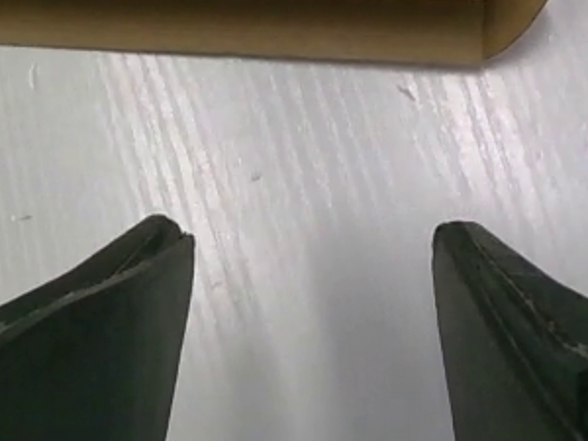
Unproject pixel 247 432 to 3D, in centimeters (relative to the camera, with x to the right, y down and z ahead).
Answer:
(-1.2, 5.5, 21.0)

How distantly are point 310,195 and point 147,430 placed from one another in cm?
9.8

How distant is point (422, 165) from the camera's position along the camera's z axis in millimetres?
202

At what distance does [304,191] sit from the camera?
208mm

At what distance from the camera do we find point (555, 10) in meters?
0.20

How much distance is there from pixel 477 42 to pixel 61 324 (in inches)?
5.57

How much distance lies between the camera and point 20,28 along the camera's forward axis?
22.5cm

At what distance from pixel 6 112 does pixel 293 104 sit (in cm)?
8.6

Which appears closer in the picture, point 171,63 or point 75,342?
point 75,342

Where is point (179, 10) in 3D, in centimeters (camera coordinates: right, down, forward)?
(-3.2, -5.9, 21.3)

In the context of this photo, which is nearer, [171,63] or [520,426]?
[520,426]

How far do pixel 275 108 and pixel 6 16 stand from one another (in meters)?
0.09

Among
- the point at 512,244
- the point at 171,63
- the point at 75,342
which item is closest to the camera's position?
the point at 75,342

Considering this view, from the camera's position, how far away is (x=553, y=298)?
0.10 m

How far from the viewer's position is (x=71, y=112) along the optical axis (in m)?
0.22

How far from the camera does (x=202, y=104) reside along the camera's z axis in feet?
0.70

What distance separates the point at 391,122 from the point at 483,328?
104 millimetres

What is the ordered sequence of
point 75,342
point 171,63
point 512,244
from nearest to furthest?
point 75,342, point 512,244, point 171,63

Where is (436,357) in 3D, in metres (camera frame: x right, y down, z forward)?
(0.037, 0.035, 0.200)

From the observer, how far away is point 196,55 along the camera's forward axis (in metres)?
0.22

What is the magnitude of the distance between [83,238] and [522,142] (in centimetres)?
12.4

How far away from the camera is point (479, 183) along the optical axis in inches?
7.83
